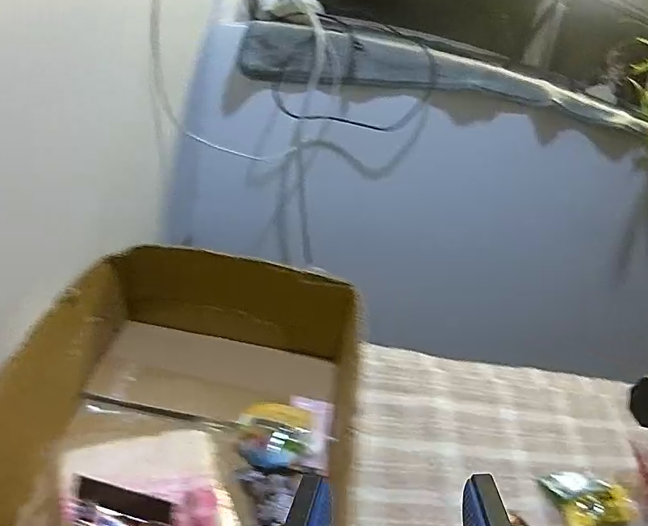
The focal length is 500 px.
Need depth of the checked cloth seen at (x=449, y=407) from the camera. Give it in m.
0.311 m.
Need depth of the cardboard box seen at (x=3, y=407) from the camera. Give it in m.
0.197 m.
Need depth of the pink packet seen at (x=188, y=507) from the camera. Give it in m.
0.182 m.
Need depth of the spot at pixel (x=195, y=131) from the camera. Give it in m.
0.667 m.
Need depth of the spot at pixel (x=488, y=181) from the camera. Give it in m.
0.699 m.
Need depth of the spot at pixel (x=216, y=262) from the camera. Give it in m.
0.318 m.
